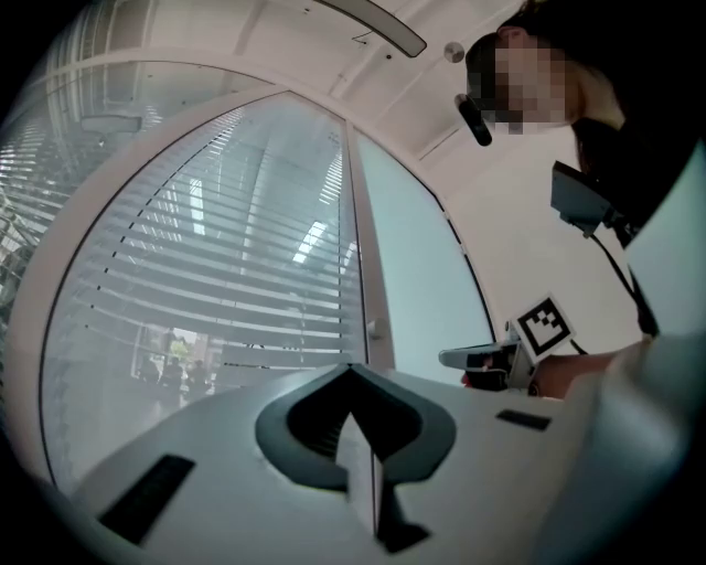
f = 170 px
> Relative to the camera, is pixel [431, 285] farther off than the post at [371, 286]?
Yes.
